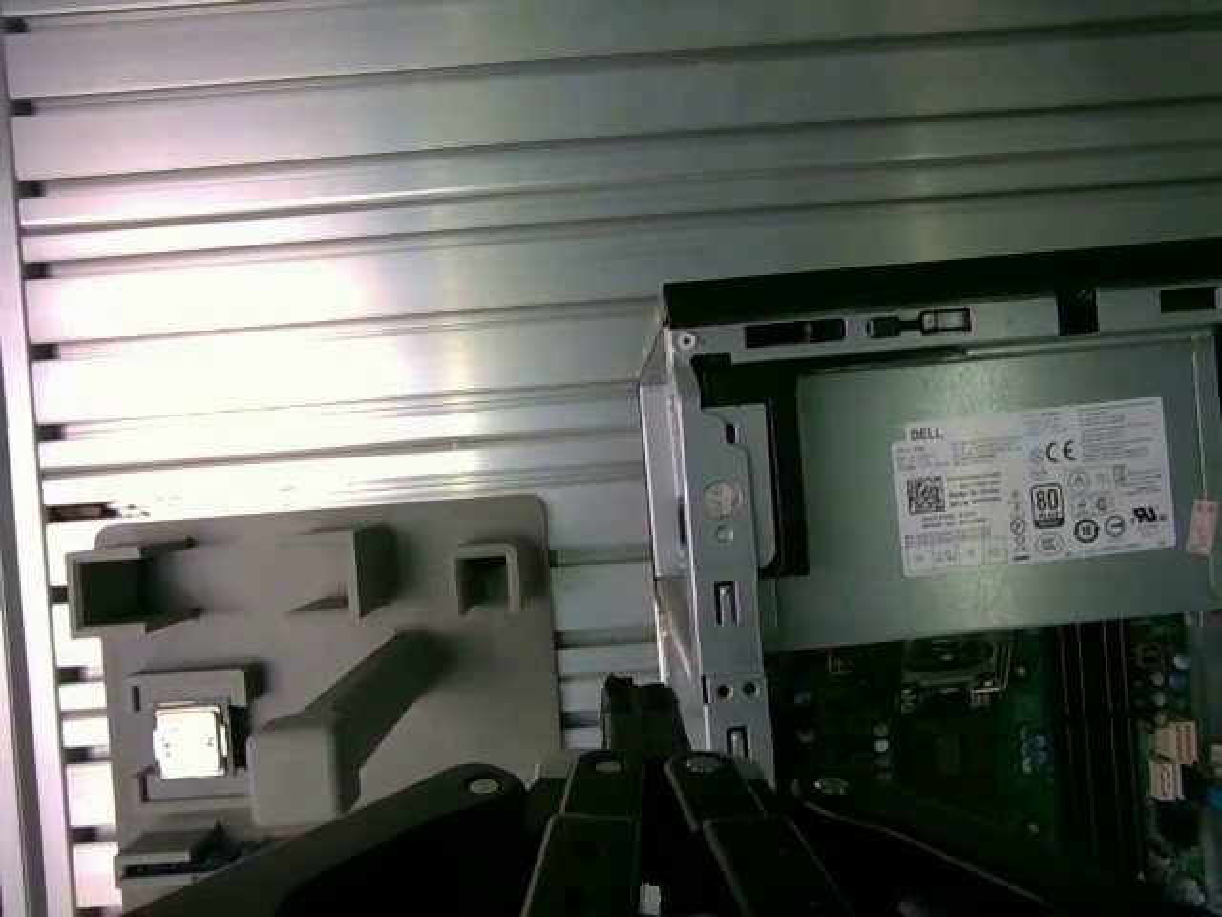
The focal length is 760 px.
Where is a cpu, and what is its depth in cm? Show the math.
Pixel: (189, 738)
Edges: (153, 742), (230, 742)
Apparent span = 230 - 153 = 77 px
Real span: about 3.5 cm
Distance from the camera = focal length * real span / apparent span = 760 * 3.5 / 77 = 34.5 cm
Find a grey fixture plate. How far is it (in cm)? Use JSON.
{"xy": [382, 660], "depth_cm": 31.0}
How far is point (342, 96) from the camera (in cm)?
36.6
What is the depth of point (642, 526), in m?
0.368
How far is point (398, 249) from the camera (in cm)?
36.7
